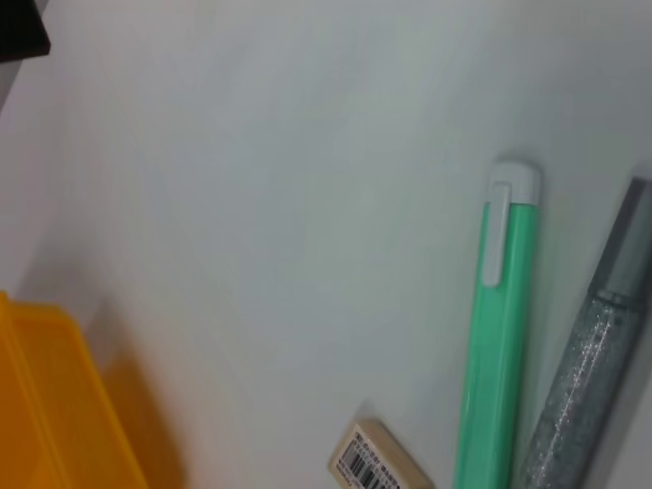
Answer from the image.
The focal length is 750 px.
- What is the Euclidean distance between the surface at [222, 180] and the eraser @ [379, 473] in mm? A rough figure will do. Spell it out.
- One hundred fifty-six millimetres
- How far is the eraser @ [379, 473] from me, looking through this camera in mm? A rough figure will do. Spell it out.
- Two hundred forty-one millimetres
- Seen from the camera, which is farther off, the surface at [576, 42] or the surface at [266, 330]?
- The surface at [266, 330]
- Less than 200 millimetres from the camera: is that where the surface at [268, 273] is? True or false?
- False
